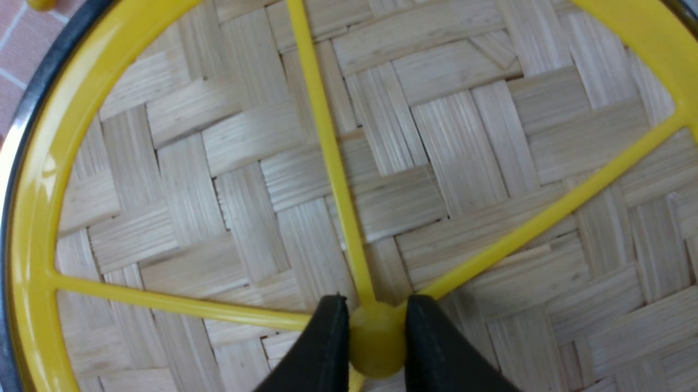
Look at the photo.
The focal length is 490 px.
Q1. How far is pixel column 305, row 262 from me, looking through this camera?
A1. I'd say 130 millimetres.

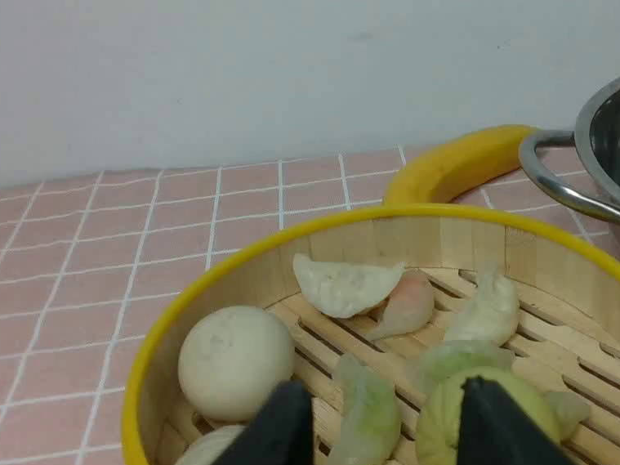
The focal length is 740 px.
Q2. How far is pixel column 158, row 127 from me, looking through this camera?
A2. I'd say 575 millimetres.

